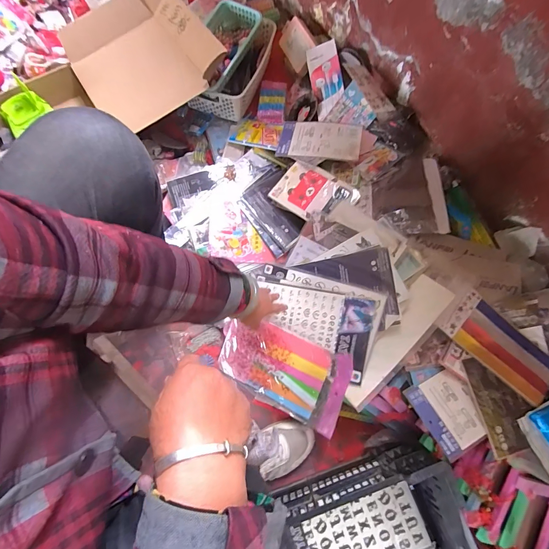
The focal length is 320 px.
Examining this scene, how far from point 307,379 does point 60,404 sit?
475 millimetres

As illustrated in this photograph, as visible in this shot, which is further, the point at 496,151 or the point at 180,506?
the point at 496,151

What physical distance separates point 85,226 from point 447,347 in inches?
24.01

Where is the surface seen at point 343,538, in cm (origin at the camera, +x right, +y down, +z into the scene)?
(13.1, 50.3, 60.5)

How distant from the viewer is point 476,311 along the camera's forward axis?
23.76 inches

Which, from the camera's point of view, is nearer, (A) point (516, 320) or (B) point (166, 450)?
(B) point (166, 450)

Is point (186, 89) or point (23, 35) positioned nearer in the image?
point (186, 89)

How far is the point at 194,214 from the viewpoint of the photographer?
2.377 feet

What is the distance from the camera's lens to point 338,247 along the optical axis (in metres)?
0.67

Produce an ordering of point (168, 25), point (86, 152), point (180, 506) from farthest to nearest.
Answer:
point (168, 25) > point (86, 152) > point (180, 506)

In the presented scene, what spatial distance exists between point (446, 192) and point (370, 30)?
0.42m

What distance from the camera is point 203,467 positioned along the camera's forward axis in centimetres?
20.6

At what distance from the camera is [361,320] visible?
60.7 centimetres

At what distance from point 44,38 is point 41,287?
1.10 m

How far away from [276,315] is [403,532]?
48.0 cm

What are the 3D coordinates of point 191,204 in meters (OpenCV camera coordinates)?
(-0.190, -0.161, 0.729)

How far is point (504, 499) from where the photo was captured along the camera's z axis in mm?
549

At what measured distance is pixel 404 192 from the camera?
68.2 cm

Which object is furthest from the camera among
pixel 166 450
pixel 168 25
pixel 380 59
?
pixel 168 25

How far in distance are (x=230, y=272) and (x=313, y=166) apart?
418 mm

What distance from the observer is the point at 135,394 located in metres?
0.71

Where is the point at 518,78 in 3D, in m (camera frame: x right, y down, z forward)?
(0.415, -0.333, 0.539)

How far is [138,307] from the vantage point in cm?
31.3
